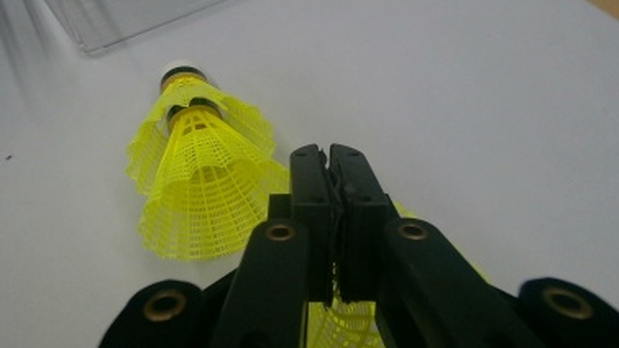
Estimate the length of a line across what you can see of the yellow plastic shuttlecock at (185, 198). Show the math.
True size ≈ 8.0 cm
Edges: (154, 250), (244, 103)
Size in pixels = √((244 − 154)² + (250 − 103)²) = 172 px
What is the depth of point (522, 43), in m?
0.241
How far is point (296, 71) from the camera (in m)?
0.224
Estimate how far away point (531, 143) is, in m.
0.202
